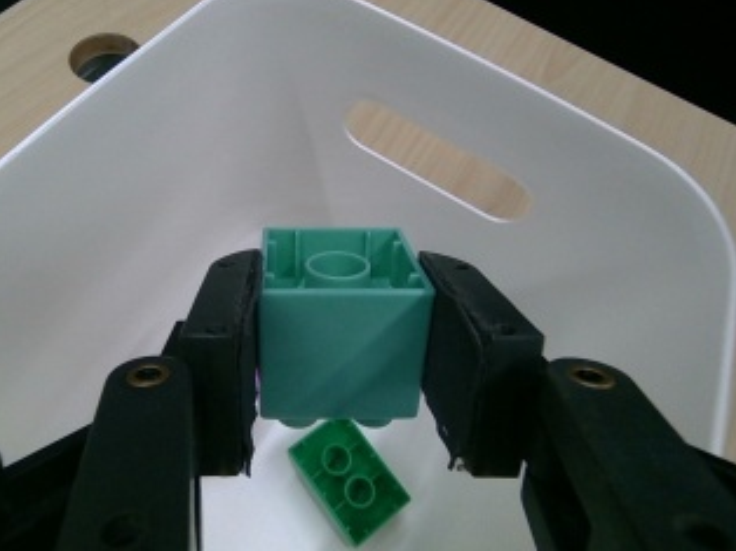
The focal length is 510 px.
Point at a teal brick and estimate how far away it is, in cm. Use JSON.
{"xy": [341, 329], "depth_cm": 8.8}
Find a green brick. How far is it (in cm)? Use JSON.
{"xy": [352, 479], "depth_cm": 21.6}
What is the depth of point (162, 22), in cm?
37.0
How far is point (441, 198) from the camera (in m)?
0.22
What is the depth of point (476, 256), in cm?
23.5
